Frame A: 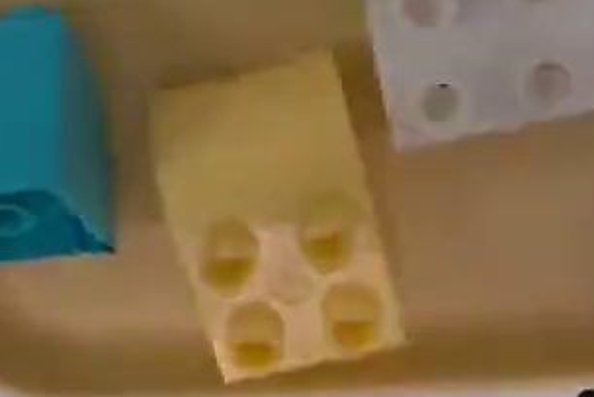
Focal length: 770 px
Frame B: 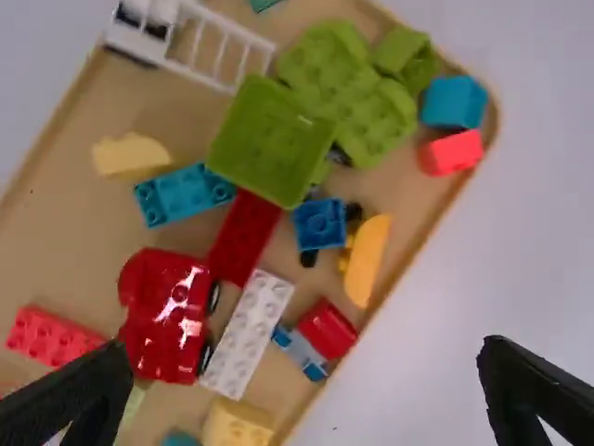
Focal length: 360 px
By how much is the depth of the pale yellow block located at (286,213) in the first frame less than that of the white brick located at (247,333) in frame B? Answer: 5.6in
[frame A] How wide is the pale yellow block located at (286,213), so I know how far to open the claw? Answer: 1.3in
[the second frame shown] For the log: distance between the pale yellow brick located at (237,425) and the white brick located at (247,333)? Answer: 2.6in
